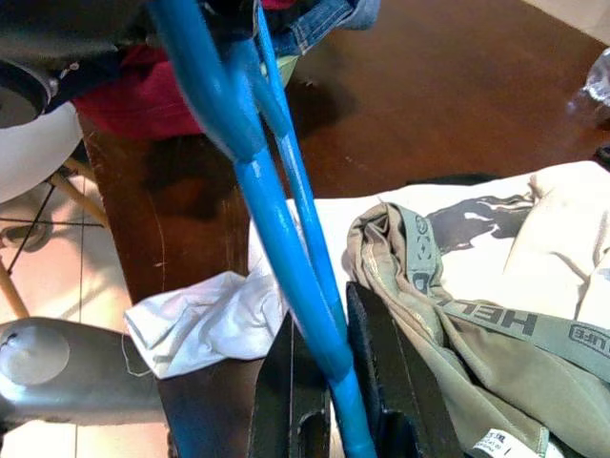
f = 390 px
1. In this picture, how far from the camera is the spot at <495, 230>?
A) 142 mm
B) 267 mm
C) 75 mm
B
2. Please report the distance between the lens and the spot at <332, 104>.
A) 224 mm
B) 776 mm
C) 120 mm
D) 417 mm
D
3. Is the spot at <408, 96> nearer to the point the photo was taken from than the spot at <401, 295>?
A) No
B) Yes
A
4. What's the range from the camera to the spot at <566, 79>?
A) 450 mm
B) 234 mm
A
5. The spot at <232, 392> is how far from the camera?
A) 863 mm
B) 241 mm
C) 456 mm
B
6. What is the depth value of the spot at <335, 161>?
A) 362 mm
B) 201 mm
A
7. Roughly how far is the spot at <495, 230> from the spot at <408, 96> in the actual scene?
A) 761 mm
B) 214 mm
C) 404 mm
B
